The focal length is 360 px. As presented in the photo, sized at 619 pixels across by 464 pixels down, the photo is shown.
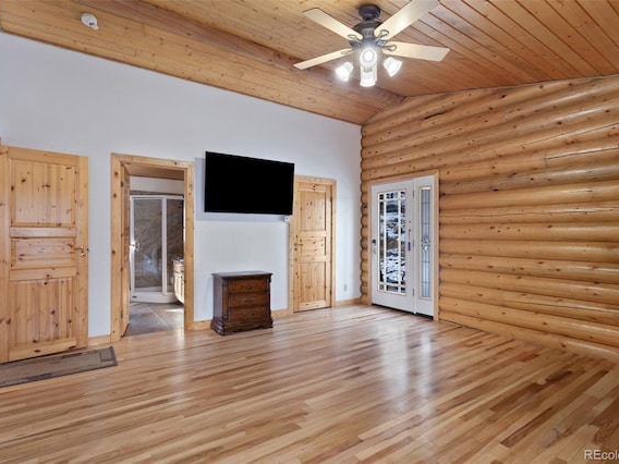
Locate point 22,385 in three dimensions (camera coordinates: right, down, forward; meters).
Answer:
(-2.39, 1.27, 2.95)

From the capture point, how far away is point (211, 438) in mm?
2215

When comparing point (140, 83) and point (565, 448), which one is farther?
point (140, 83)

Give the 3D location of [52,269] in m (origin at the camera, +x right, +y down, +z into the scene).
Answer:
(-2.65, 0.39, 3.68)

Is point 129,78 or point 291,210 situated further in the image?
point 291,210

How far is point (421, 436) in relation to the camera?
224cm

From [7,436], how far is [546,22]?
477cm

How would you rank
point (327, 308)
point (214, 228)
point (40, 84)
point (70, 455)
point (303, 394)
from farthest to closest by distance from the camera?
point (327, 308) > point (214, 228) > point (40, 84) > point (303, 394) > point (70, 455)

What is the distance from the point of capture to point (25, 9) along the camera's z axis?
3296 mm

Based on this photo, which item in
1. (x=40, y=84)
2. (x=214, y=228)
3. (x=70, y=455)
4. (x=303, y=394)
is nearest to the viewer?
(x=70, y=455)

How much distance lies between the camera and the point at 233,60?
4.32 m

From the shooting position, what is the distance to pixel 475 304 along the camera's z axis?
4680 mm

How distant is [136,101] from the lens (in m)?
4.25

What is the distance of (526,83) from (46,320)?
5854 millimetres

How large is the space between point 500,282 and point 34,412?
4.74 m

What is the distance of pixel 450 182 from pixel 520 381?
9.00 feet

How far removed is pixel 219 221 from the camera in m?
4.87

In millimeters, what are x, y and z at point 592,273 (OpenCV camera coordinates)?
(2857, 424, 3646)

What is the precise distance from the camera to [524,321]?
4.18m

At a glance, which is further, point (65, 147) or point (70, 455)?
point (65, 147)

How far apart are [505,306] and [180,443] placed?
3880 mm

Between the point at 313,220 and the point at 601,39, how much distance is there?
3994 mm

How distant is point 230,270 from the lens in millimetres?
4971
